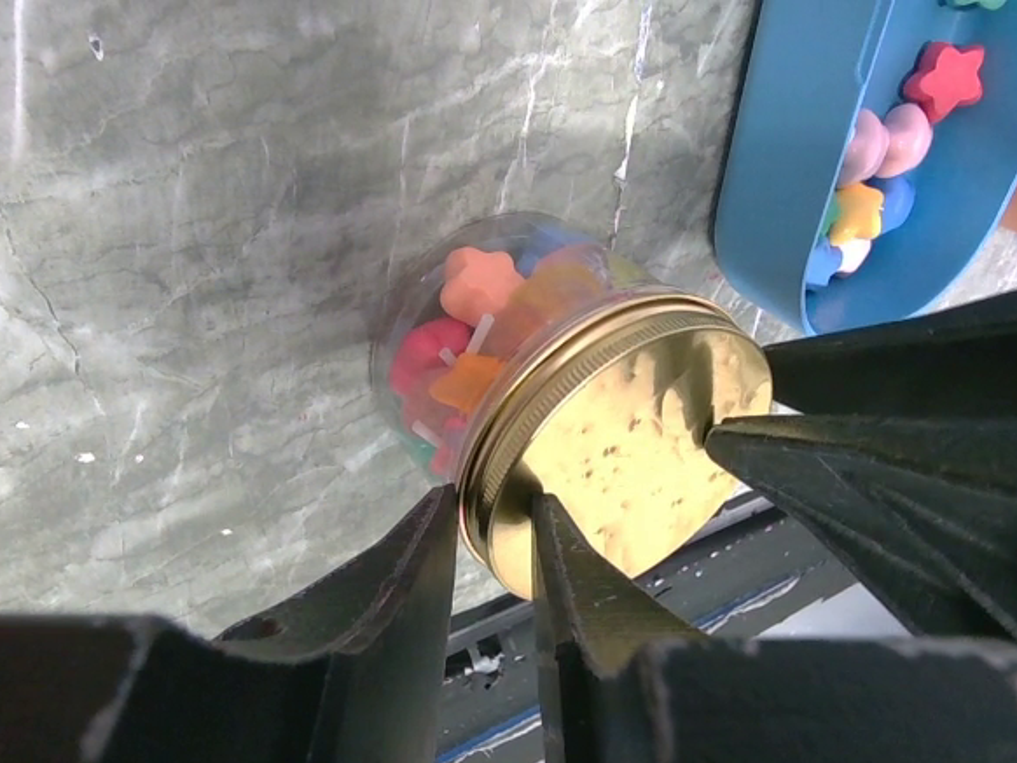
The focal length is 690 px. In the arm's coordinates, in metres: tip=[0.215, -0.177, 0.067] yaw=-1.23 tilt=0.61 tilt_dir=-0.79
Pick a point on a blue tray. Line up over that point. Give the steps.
Blue tray: pixel (830, 60)
Spot straight below the gripper: (493, 504)
Offset right in the picture ≈ 0.111 m
Offset up in the picture ≈ 0.076 m
Picture right, in the arm's axes = (cos(yaw), sin(yaw)) = (cos(-1.23), sin(-1.23)) = (0.334, -0.942)
Picture up, in the arm's axes = (-sin(yaw), cos(yaw)) = (0.942, 0.334)
Move = offset right * picture right + offset up * picture up = 0.111 * (0.334, -0.942) + 0.076 * (0.942, 0.334) = (0.109, -0.079) m
Goal = tip + move = (0.215, -0.177) + (0.109, -0.079) = (0.324, -0.256) m
Length of the move = sqrt(0.109^2 + (-0.079)^2) = 0.135 m
Lined up to begin with (within 0.02 m)? 0.135 >= 0.02, so no
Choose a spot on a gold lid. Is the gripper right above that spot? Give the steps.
Gold lid: pixel (601, 426)
Spot straight below the gripper: (493, 504)
Offset right in the picture ≈ 0.024 m
Offset up in the picture ≈ 0.016 m
Picture right, in the arm's axes = (cos(yaw), sin(yaw)) = (cos(-1.23), sin(-1.23)) = (0.334, -0.942)
Picture up, in the arm's axes = (-sin(yaw), cos(yaw)) = (0.942, 0.334)
Move = offset right * picture right + offset up * picture up = 0.024 * (0.334, -0.942) + 0.016 * (0.942, 0.334) = (0.023, -0.017) m
Goal = tip + move = (0.215, -0.177) + (0.023, -0.017) = (0.238, -0.194) m
Length of the move = sqrt(0.023^2 + (-0.017)^2) = 0.029 m
Lined up (within 0.02 m)? 0.029 >= 0.02, so no
